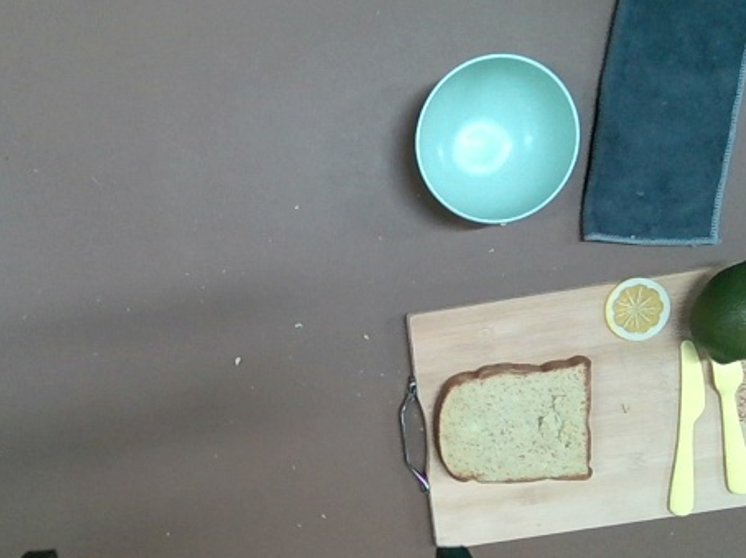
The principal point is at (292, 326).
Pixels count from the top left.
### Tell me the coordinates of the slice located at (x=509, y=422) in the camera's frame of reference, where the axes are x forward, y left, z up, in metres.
(0.597, -0.204, -0.090)

